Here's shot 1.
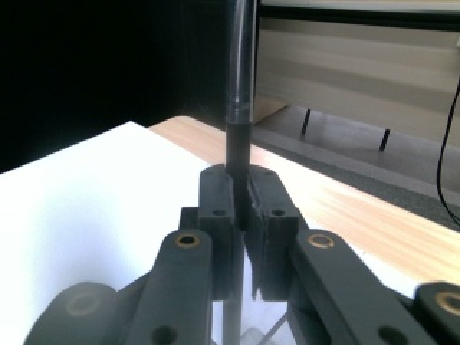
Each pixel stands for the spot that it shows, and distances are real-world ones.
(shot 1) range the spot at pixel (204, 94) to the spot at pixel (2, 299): 92 cm
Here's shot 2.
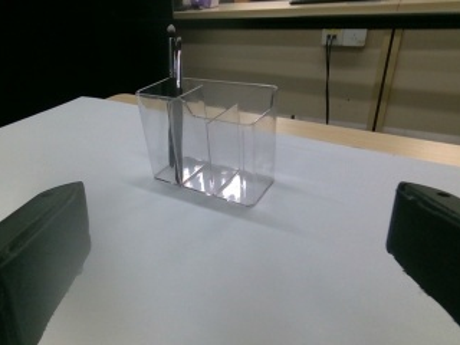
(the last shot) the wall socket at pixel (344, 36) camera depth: 131 cm
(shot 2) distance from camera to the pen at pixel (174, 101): 28 cm
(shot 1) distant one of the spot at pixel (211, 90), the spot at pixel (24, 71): the spot at pixel (211, 90)
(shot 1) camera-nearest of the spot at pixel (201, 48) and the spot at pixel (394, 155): the spot at pixel (201, 48)
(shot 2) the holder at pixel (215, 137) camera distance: 28 cm
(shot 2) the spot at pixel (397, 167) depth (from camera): 35 cm
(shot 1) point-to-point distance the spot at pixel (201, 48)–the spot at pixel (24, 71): 54 cm
